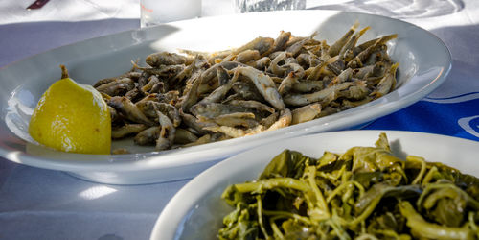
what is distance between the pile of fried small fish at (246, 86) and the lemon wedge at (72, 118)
13cm
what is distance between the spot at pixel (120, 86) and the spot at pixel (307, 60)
15cm
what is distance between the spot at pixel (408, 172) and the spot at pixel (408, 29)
24cm
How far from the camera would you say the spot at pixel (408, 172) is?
33cm
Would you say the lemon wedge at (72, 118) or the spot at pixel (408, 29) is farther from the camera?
The spot at pixel (408, 29)
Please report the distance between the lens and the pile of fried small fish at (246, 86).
48cm
